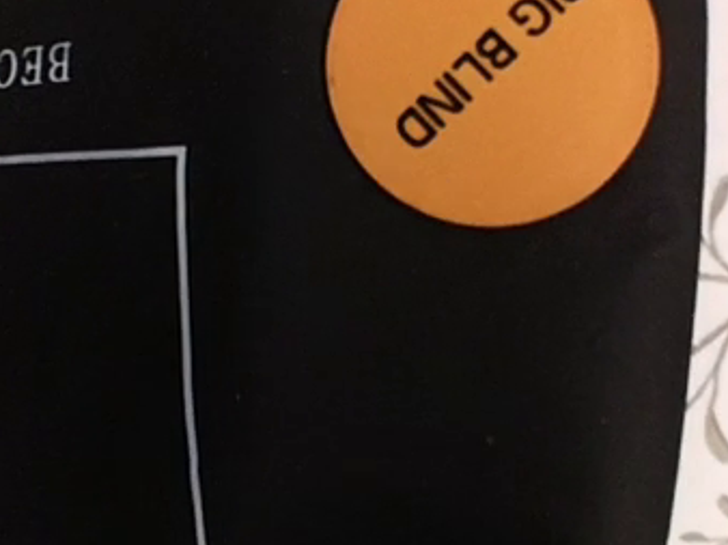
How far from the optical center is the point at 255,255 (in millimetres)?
115

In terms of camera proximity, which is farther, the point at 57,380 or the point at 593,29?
the point at 57,380

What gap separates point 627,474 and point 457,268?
0.04 m

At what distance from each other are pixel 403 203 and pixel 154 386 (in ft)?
0.17

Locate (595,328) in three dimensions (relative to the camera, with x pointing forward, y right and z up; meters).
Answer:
(0.108, 0.035, -0.009)

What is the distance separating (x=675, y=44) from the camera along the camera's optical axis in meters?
0.10

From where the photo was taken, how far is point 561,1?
0.10m

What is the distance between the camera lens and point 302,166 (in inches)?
4.43

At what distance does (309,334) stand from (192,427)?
2.7 centimetres

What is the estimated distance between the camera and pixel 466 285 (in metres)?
0.11

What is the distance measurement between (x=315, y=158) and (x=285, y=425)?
43mm

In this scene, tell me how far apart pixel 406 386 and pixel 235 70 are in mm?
57

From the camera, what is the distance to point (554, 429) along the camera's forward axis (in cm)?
11.1

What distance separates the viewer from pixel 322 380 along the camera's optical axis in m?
0.12

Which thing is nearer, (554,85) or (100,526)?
(554,85)

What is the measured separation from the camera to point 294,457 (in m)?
0.12

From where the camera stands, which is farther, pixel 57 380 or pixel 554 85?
pixel 57 380

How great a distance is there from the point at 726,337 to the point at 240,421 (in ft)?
0.27

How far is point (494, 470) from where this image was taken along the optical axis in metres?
0.11

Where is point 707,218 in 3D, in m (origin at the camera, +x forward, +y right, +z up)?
(0.107, 0.054, 0.009)

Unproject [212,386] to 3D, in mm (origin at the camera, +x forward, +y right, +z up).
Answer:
(119, -25, -19)
